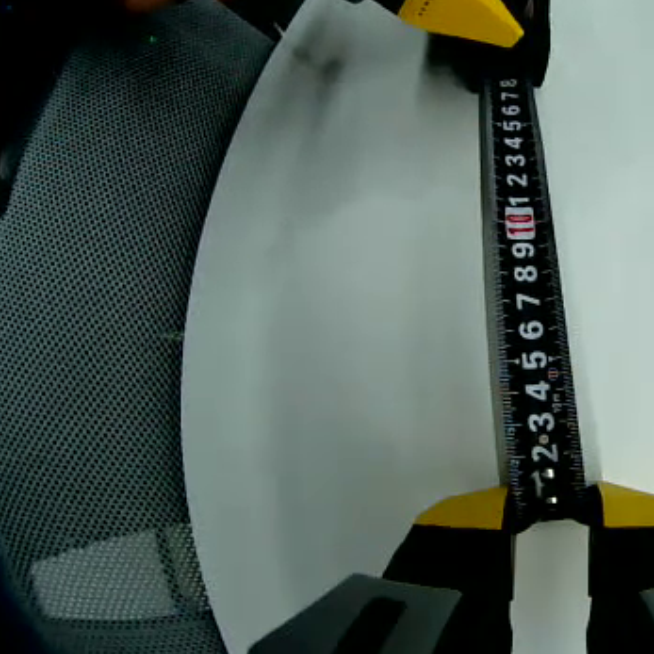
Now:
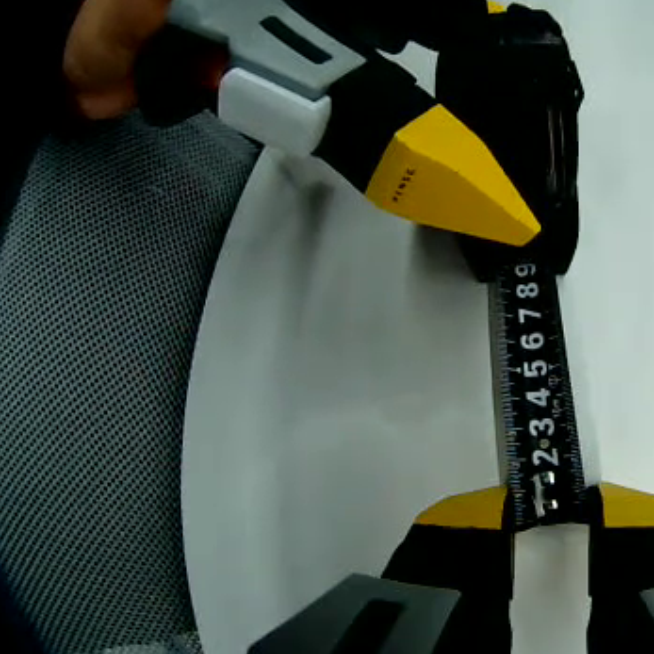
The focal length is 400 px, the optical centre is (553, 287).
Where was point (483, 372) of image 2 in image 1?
[480, 161]
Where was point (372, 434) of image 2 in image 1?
[379, 220]
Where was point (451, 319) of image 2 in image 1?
[454, 128]
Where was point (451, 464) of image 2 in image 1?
[449, 233]
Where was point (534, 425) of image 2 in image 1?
moved
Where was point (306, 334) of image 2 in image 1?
[324, 157]
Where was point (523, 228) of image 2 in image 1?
[511, 32]
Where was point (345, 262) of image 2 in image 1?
[363, 102]
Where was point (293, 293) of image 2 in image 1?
[313, 131]
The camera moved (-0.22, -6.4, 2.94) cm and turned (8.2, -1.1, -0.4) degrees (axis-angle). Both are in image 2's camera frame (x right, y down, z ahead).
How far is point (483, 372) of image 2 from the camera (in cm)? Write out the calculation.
Same point in image 1: (480, 161)
Lens distortion: small
With the camera's turn undone = (480, 161) rotated by (-8.2, 1.1, 0.4) degrees = (491, 221)
Disparity in y = 221 - 372 = -151 px
Pixels from centre = 221 - 287 = -66 px
Depth = (focal length · move down - pixels from centre · move ahead) / disparity = (400 · (-6.4) - (-66) · 2.94) / (-151) = (-2560 - (-194.04)) / (-151) = -2365.96 / (-151) = 15.7 cm
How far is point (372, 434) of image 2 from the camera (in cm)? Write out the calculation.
Same point in image 1: (379, 220)
Lens distortion: too large to triangulate
Depth ≈ 13.7 cm
